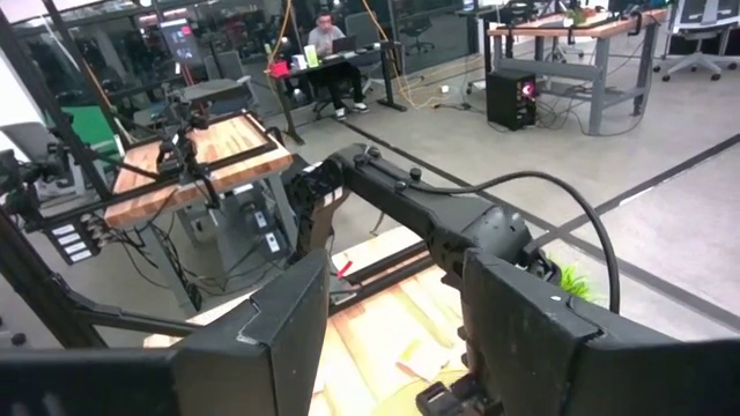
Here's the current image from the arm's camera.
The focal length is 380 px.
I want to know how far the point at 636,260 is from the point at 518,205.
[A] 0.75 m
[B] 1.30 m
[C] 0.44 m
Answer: [A] 0.75 m
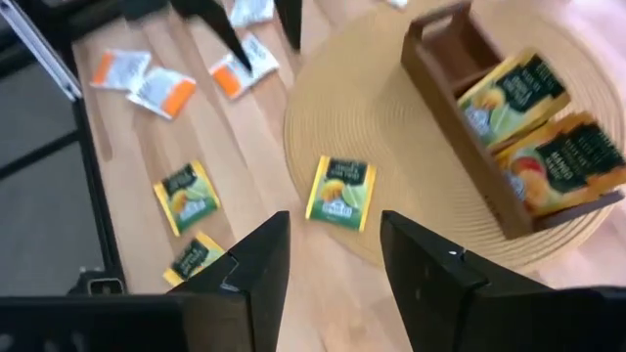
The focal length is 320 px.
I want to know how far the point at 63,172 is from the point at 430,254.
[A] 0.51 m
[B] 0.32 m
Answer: [A] 0.51 m
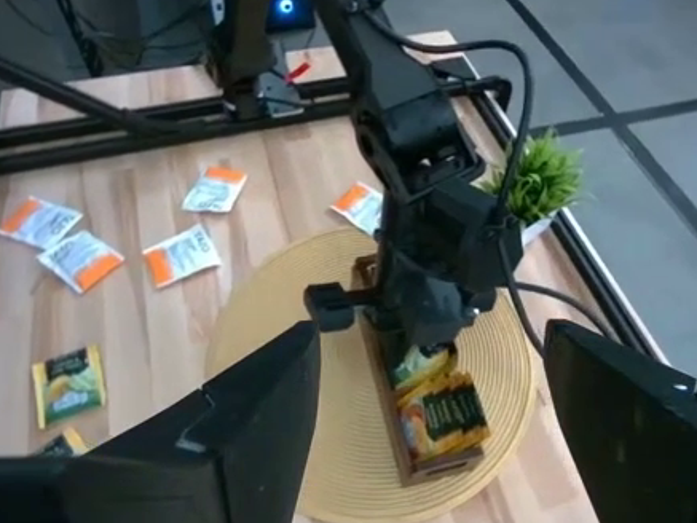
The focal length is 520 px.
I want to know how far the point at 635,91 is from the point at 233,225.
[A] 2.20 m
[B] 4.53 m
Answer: [A] 2.20 m
